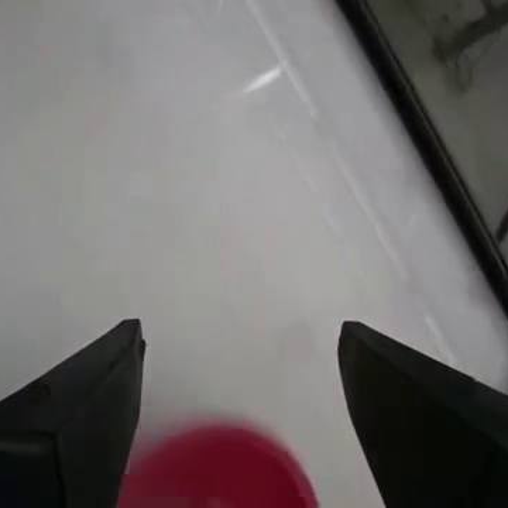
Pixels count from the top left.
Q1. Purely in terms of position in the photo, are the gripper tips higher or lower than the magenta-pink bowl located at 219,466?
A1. higher

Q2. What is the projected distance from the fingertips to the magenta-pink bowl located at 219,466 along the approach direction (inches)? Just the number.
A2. 3.4

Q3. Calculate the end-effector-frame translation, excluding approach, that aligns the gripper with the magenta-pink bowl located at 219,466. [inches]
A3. left: 0.1; down: 5.0

